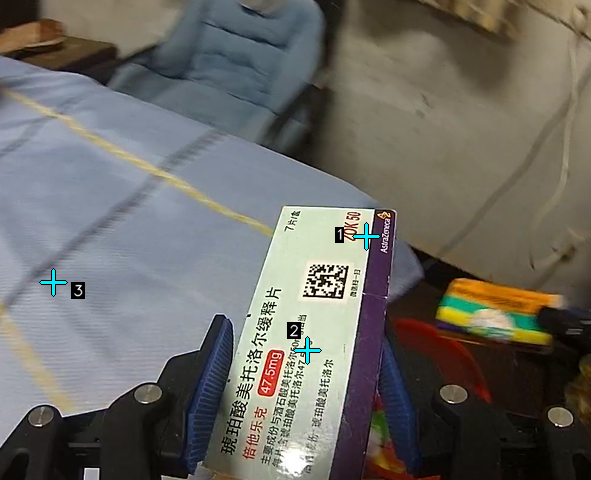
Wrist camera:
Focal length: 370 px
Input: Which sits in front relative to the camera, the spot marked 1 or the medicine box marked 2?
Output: The medicine box marked 2.
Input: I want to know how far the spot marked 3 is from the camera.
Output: 189mm.
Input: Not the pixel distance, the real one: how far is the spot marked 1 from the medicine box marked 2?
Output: 47mm.
